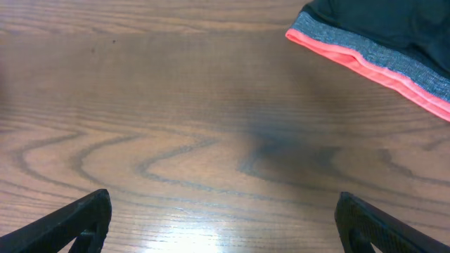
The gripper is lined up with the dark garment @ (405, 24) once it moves 25.6 cm to the right and 6.9 cm up.
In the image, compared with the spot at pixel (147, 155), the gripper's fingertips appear lower.
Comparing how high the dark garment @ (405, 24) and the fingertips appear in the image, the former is higher.
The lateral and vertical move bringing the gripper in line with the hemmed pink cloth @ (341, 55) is 16.7 cm to the right and 2.8 cm up.
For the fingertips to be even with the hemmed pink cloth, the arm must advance 26.4 cm.
